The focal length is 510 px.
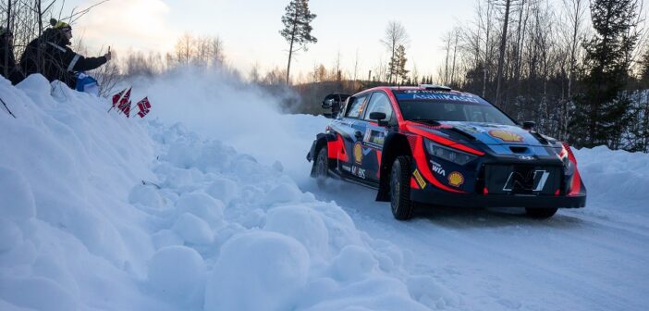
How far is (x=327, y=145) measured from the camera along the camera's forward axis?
7668 millimetres

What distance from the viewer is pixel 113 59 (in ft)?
30.1

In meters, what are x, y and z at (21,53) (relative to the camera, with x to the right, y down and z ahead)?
(-3.61, -1.22, 6.06)

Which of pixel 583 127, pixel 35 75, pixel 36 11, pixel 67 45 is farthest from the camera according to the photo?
pixel 583 127

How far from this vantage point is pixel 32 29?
5883mm

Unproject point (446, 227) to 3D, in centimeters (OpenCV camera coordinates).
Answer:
(122, 72, 511)

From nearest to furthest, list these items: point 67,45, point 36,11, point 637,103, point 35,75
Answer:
point 35,75 → point 36,11 → point 67,45 → point 637,103

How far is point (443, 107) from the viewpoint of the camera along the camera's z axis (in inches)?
242

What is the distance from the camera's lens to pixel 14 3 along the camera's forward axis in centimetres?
541

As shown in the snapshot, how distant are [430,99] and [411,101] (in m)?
0.26

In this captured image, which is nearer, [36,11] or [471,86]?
[36,11]

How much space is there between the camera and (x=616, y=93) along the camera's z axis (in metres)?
23.0

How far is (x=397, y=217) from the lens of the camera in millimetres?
5383

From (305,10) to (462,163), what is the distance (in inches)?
1791

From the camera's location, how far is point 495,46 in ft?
91.6

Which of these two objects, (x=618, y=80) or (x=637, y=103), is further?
(x=637, y=103)

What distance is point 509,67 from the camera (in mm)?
31312

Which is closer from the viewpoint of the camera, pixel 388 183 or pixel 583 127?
pixel 388 183

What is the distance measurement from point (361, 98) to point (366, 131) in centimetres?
107

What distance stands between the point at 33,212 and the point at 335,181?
19.3 feet

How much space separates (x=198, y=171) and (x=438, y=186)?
2596 millimetres

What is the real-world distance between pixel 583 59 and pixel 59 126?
26.2m

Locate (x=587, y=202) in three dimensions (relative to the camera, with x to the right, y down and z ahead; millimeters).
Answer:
(3562, 632, 6879)
